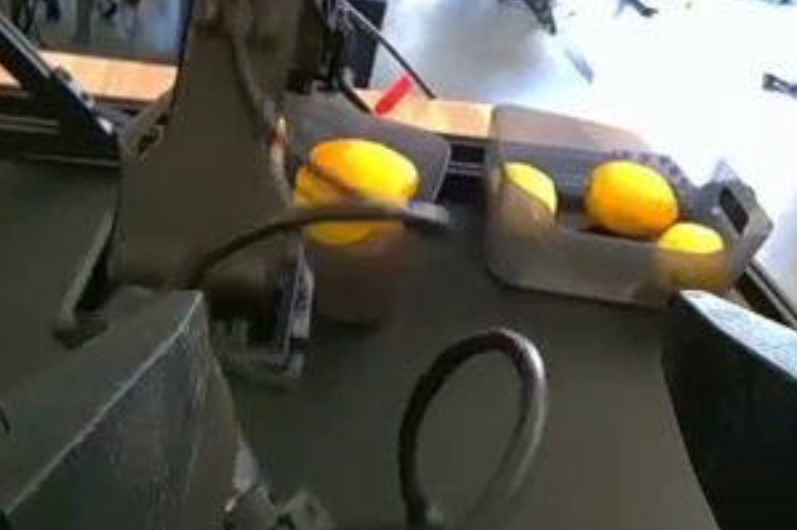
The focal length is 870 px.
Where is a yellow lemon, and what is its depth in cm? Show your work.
Location: (633, 201)
Opposite edges: (587, 190), (678, 209)
Size in the image = √((678 − 587)² + (209 − 190)²) = 93 px
Real size ≈ 7.0 cm
Distance = focal length × real size ÷ size in the image = 870 × 7.0 ÷ 93 = 65.5 cm
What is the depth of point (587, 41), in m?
3.793
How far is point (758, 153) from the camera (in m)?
3.120
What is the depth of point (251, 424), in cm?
46.3
